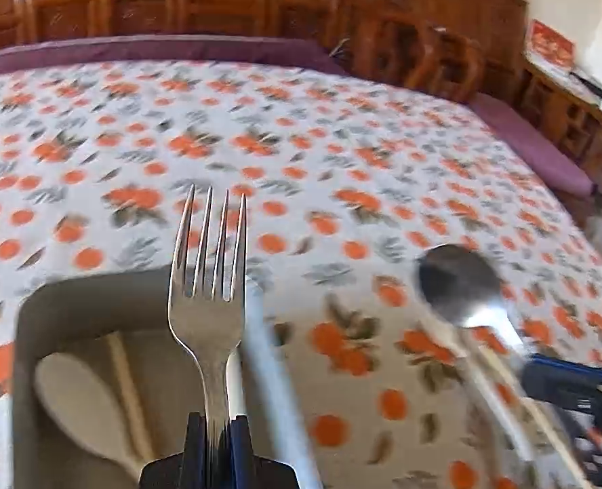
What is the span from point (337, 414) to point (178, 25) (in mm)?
1205

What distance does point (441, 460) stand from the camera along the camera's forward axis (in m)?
0.23

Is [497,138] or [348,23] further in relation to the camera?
[348,23]

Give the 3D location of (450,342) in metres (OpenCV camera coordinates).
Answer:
(0.117, 0.069, 0.300)

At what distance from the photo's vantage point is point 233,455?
0.293 ft

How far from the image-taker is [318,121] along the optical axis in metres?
0.52

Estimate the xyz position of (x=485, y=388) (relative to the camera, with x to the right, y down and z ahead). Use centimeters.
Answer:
(14.1, 9.7, 27.5)

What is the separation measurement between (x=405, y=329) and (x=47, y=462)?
25.0 centimetres

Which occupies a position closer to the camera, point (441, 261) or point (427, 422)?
point (441, 261)

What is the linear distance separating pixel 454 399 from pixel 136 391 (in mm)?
210

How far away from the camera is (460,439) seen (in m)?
0.24

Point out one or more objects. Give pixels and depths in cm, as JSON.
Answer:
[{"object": "grey utensil tray", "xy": [84, 297], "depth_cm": 19.6}, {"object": "cream spoon", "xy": [77, 399], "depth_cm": 17.8}, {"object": "metal fork", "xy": [211, 297], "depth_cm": 14.8}, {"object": "chopstick", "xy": [128, 385], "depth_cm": 20.4}]

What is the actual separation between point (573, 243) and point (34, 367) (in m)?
0.64

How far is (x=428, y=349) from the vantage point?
0.950 feet

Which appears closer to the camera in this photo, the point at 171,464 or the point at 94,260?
the point at 171,464

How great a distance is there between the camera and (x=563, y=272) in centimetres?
44.2

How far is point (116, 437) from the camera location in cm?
17.8

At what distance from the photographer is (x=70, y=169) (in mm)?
340
